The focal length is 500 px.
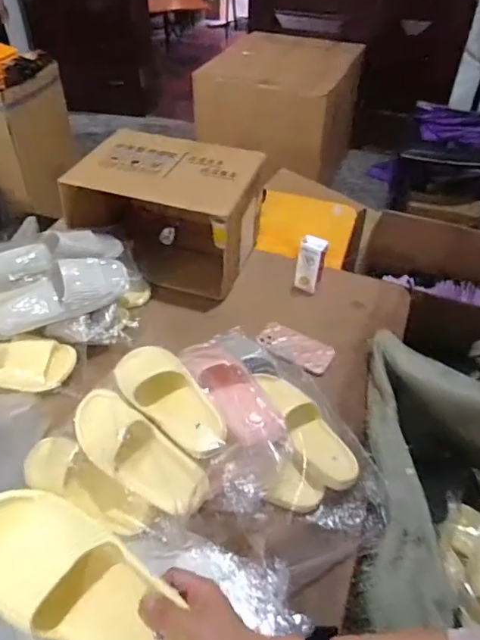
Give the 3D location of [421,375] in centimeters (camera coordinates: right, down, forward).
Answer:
(33.7, 10.2, 93.5)

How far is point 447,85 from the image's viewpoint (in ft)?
7.144

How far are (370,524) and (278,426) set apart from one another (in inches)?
8.45

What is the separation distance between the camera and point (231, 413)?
0.759m

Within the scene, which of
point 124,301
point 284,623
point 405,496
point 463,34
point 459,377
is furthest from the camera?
point 463,34

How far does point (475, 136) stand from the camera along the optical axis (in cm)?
191.0

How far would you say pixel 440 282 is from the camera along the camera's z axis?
1.521 meters

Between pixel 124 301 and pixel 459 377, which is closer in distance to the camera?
pixel 459 377

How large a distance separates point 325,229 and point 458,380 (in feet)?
2.092

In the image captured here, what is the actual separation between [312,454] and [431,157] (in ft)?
5.428

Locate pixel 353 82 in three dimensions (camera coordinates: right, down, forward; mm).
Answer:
(488, -1017, 2103)

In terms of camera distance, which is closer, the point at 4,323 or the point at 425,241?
the point at 4,323

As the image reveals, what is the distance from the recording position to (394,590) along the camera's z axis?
2.412ft

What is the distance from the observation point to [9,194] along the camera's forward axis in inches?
79.63

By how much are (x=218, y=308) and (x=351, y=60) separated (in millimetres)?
1426

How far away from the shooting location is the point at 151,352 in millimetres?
839

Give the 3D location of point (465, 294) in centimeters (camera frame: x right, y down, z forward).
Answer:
(66.0, -7.6, 146.3)

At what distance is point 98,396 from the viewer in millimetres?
800

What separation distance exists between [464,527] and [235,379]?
0.487 m

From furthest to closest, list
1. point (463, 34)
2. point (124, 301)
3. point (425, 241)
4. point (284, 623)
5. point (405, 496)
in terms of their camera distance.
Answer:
point (463, 34) → point (425, 241) → point (124, 301) → point (405, 496) → point (284, 623)

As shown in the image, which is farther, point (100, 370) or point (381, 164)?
point (381, 164)

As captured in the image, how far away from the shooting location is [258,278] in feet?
3.723

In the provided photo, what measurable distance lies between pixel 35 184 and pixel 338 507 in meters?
1.809
